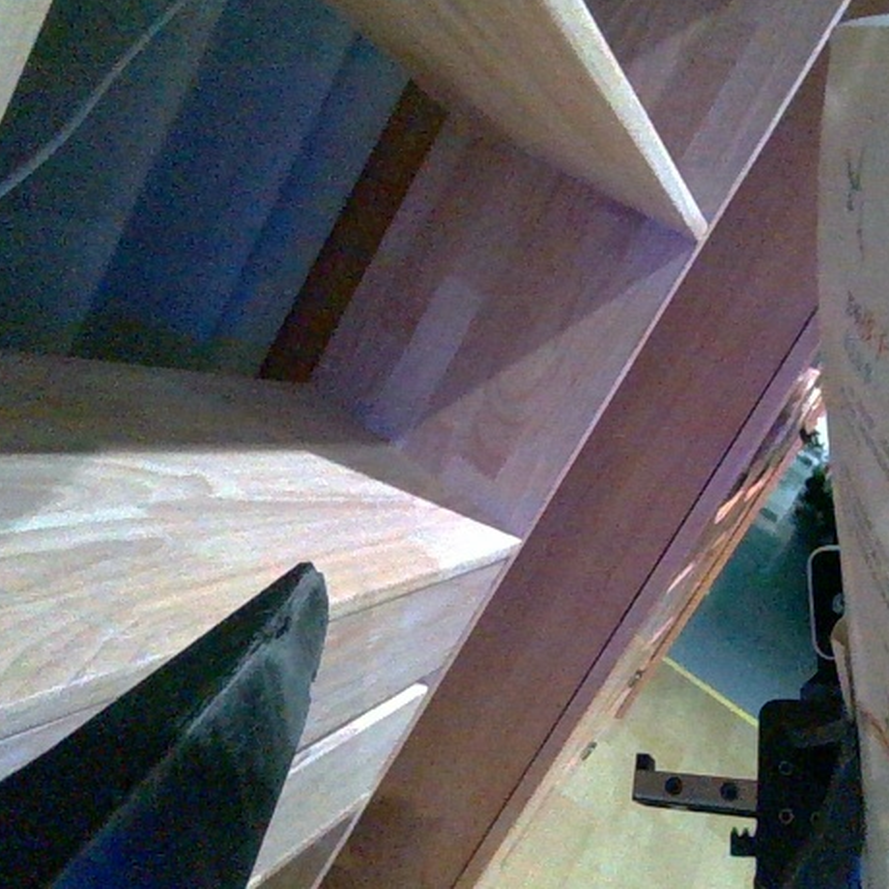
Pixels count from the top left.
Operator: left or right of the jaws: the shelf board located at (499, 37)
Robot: left
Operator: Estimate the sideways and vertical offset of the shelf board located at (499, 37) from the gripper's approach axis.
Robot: Left: 1.6 in, up: 1.9 in
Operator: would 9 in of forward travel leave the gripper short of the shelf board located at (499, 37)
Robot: Yes
